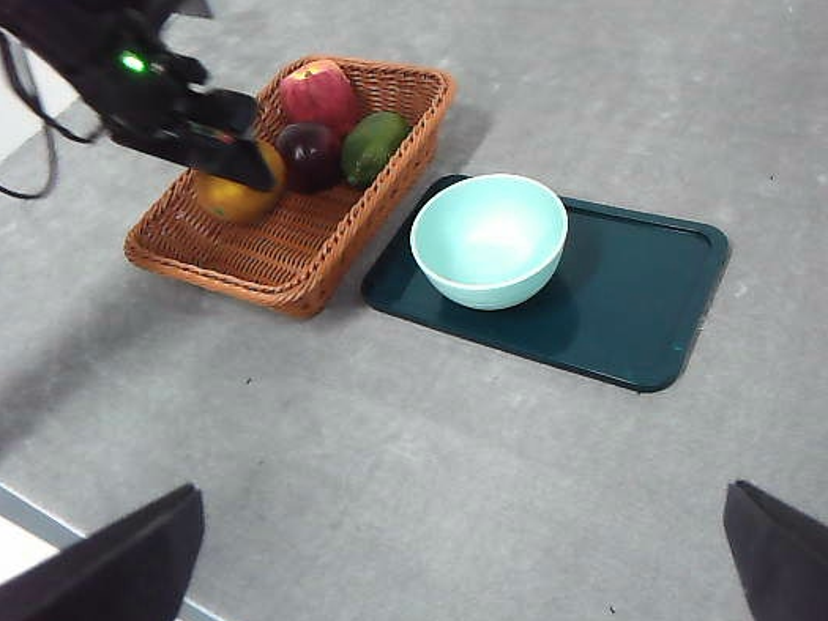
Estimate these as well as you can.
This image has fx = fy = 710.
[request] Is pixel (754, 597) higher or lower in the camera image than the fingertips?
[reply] Lower.
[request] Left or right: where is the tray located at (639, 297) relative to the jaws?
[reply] right
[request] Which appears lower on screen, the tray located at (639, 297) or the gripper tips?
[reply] The gripper tips.
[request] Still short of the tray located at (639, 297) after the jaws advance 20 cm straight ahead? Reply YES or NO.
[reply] YES.
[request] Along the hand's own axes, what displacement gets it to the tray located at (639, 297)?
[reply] 13.4 cm to the right; 9.7 cm down; 41.2 cm forward.
